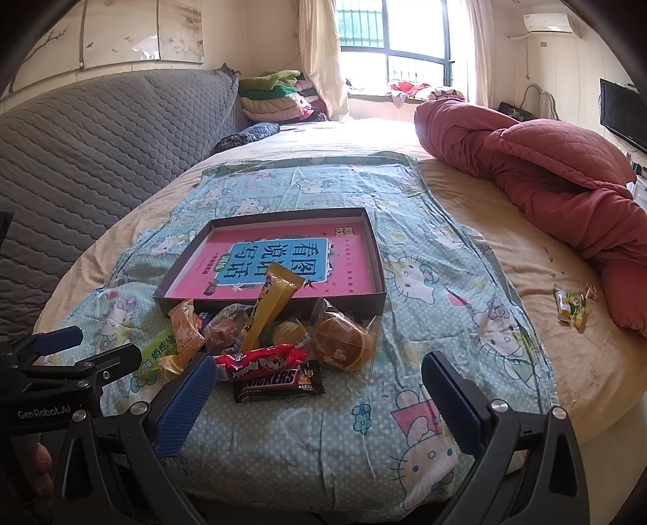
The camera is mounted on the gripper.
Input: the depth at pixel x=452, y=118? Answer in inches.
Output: 22.6 inches.
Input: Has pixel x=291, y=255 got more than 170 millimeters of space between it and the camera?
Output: Yes.
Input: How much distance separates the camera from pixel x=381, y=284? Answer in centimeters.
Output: 27.9 centimeters.
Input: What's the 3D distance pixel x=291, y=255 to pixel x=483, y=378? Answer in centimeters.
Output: 31.0 centimeters.
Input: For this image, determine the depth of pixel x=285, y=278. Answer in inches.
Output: 10.0 inches.
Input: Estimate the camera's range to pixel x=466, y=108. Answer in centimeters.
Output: 54.5 centimeters.
